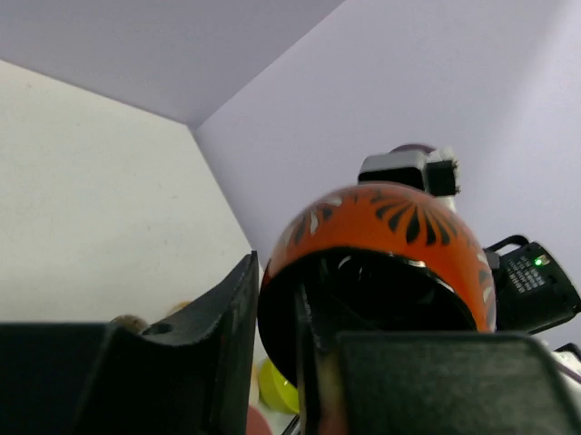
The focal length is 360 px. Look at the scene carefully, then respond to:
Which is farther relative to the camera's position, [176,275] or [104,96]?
[104,96]

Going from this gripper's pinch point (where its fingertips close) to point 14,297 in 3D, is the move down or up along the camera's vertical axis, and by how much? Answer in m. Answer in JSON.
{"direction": "down", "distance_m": 0.064}

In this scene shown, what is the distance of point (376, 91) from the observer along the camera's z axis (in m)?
0.77

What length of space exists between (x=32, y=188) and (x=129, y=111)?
0.34 meters

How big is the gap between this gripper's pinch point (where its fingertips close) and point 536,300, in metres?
0.21

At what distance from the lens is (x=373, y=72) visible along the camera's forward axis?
772 mm

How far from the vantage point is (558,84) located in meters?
0.64

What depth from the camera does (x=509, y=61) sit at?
2.202 ft

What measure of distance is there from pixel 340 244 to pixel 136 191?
584 millimetres

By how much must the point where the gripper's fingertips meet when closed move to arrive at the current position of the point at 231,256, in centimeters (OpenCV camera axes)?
(-11.6, 6.0, 59.6)

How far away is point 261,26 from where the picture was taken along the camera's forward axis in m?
0.73

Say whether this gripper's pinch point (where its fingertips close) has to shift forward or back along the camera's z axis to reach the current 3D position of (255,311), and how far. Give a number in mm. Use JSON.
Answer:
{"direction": "back", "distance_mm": 19}

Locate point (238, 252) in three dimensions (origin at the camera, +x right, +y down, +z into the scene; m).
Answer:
(-0.112, 0.071, 0.781)

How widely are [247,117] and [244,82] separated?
8.5 centimetres

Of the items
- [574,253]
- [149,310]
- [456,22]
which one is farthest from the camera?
[456,22]

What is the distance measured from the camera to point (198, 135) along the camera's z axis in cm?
95.5

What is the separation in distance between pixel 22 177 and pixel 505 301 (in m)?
0.55

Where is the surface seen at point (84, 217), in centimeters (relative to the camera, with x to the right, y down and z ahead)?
(-28.7, -0.4, 49.5)

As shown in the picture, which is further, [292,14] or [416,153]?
[292,14]

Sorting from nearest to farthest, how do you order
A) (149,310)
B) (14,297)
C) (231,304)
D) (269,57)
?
(231,304), (14,297), (149,310), (269,57)

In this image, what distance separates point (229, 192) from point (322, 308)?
0.85 m

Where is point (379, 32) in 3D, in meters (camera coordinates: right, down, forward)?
(0.195, -0.408, 0.765)

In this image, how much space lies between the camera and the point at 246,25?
711mm

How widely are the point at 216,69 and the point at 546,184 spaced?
27.86 inches

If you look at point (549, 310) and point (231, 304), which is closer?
point (231, 304)

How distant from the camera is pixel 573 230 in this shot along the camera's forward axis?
640 mm

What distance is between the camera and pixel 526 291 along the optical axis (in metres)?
0.25
